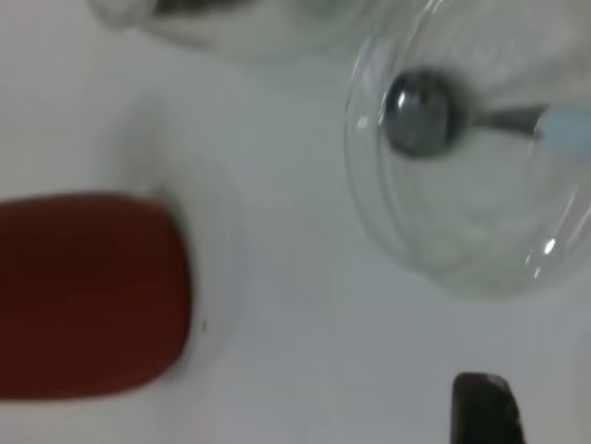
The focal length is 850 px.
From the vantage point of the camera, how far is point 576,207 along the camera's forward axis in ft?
0.672

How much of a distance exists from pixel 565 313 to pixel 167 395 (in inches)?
9.71

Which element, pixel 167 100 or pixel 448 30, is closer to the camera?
pixel 448 30

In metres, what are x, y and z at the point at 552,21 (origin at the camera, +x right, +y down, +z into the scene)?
(0.064, -0.050, 0.210)

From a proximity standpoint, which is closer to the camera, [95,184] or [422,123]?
[422,123]

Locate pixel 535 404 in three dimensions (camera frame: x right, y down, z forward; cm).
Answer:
(6.1, 4.6, 21.7)

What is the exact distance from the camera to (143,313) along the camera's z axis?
367 mm

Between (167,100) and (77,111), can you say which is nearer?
(167,100)

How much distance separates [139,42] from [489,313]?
0.890 ft

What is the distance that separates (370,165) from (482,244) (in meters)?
0.056

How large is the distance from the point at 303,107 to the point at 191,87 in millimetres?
95

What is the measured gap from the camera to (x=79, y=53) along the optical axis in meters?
0.515

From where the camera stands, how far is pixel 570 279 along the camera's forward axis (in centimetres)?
20.7

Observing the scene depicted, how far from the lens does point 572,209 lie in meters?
0.206

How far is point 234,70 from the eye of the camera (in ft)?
1.153

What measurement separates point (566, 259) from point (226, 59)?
19.4 centimetres

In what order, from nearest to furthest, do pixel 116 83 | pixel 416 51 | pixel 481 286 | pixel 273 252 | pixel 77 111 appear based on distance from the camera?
pixel 481 286 → pixel 416 51 → pixel 273 252 → pixel 116 83 → pixel 77 111

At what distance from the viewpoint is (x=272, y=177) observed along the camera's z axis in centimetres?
32.8

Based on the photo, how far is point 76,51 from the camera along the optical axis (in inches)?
20.36

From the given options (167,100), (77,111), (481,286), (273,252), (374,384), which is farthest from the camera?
(77,111)

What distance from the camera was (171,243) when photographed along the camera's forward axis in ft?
1.264

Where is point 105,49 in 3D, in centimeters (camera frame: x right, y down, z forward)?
(-10.5, -9.5, 47.6)

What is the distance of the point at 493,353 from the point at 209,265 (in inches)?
6.74
